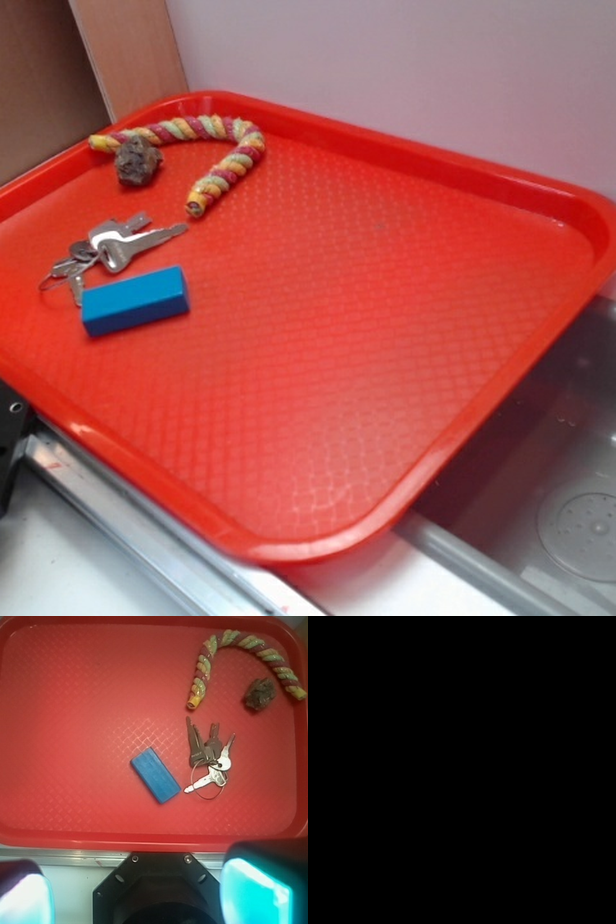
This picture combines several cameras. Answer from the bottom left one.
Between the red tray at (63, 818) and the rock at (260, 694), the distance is 278 mm.
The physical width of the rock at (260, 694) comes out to 38 mm.
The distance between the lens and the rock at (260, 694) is 273 mm.
